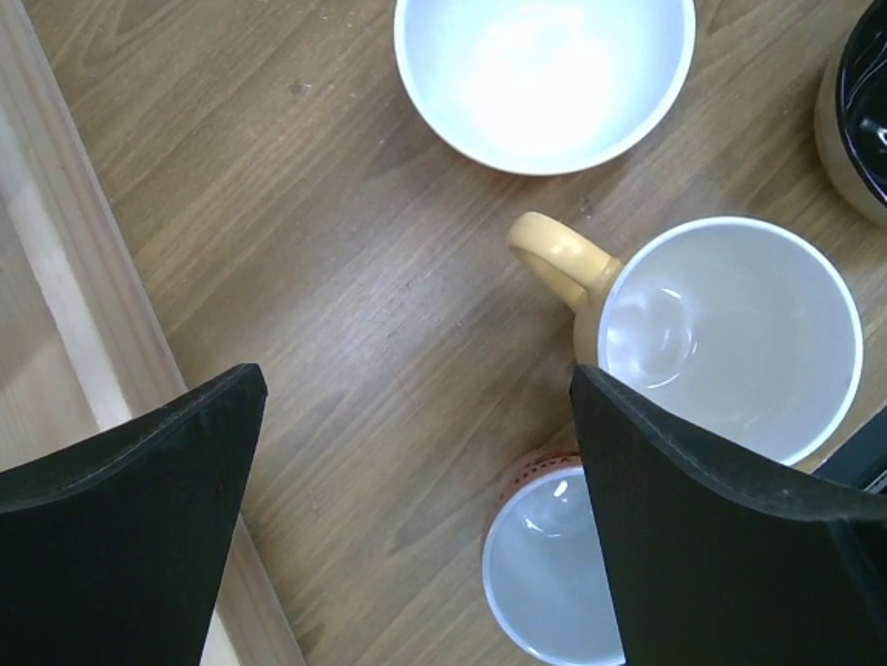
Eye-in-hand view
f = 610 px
Along where the gripper points, the separation between its tips and the white bowl @ 546,36 is 19.2 centimeters.
Relative to my fingers, the white bowl @ 546,36 is on my right.
